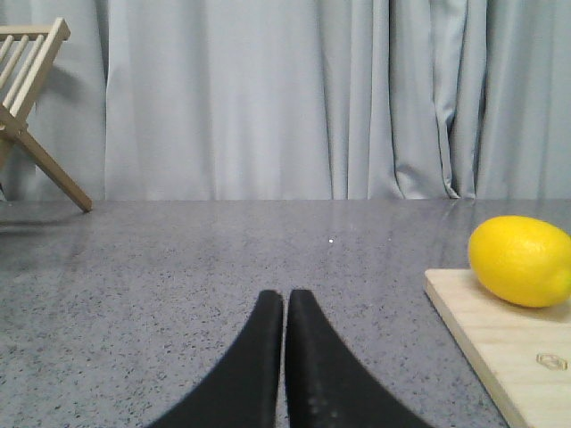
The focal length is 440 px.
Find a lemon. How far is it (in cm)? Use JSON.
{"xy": [518, 254], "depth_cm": 31.5}
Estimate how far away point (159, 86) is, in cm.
68.0
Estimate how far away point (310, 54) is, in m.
0.675
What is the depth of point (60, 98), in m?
0.681
